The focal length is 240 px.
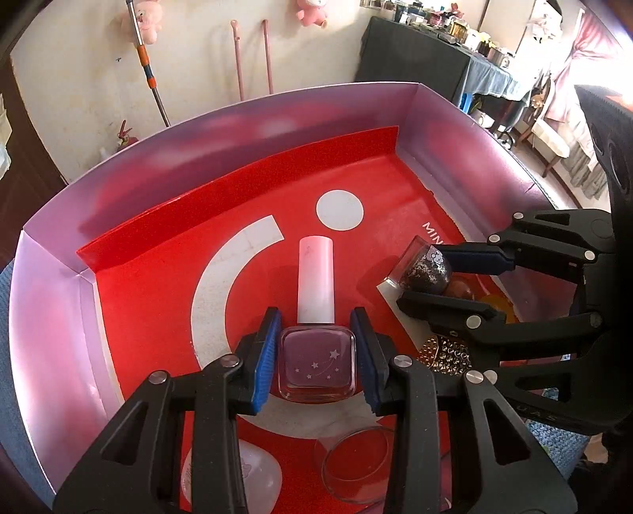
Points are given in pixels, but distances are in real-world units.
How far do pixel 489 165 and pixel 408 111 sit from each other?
0.263 feet

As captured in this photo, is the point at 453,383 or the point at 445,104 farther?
the point at 445,104

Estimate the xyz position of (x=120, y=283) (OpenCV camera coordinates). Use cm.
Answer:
(-12.7, 2.0, 12.2)

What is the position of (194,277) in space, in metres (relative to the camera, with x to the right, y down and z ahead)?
(-0.071, 0.015, 0.131)

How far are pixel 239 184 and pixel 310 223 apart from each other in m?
0.052

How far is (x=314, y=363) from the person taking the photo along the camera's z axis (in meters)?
0.095

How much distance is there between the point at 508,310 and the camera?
13.2cm

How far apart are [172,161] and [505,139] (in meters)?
2.090

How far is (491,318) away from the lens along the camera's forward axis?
8.5cm

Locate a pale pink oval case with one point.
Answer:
[254, 472]

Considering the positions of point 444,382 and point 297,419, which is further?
point 297,419

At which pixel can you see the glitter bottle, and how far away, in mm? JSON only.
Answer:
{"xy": [425, 267], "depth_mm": 116}

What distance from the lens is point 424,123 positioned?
0.168 metres

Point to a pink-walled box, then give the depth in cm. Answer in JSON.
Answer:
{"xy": [237, 129], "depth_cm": 12.0}

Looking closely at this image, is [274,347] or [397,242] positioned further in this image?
[397,242]

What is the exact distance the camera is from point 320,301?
0.108 m

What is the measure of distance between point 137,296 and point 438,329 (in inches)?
6.73

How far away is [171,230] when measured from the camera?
135mm

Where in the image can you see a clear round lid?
(354, 462)

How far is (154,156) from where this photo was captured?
103 millimetres

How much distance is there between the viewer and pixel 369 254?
0.149 m

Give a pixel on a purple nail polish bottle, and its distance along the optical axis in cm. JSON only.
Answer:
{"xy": [315, 362], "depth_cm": 9.5}
